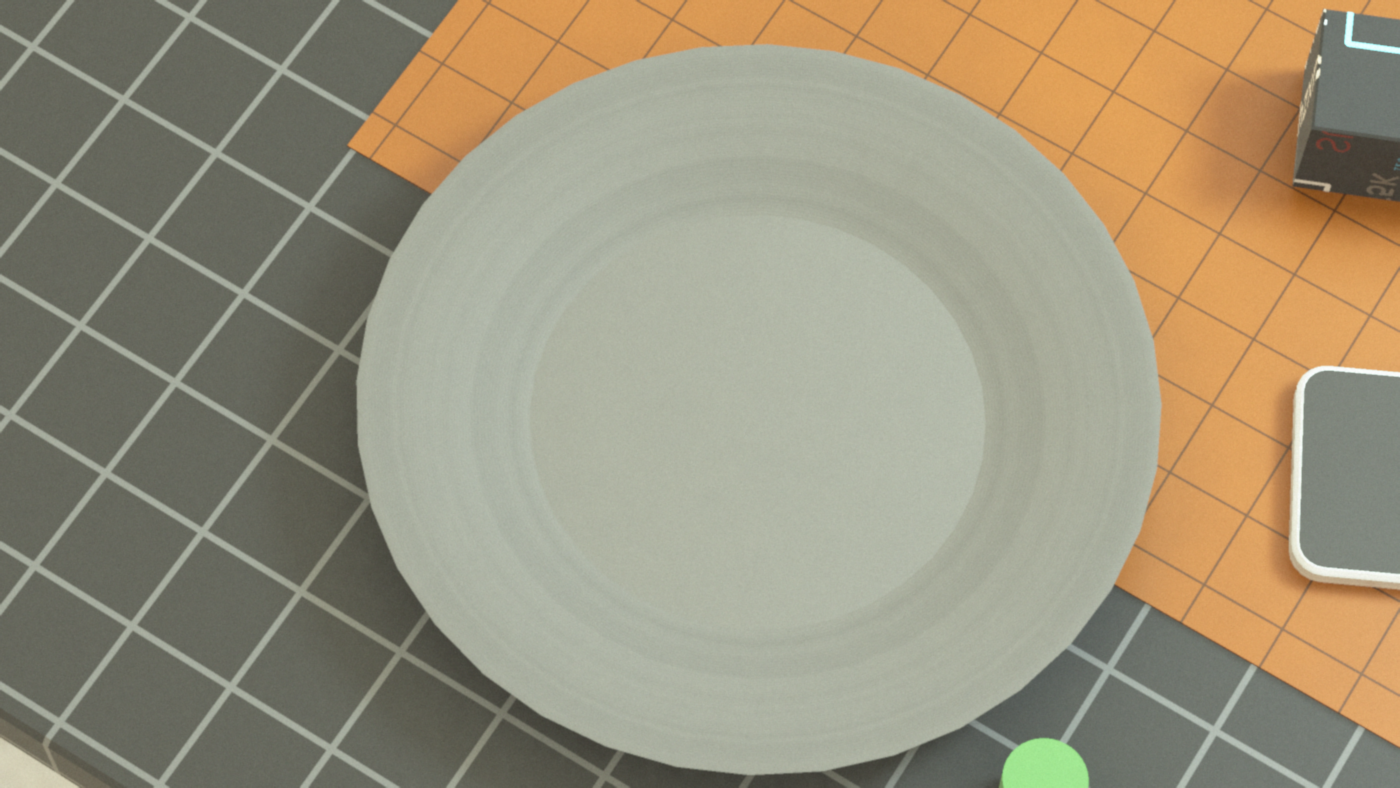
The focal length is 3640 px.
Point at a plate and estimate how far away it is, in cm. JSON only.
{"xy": [758, 409], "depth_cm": 110.4}
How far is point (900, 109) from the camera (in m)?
1.132
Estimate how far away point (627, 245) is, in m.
1.127
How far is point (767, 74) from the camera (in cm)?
113.6
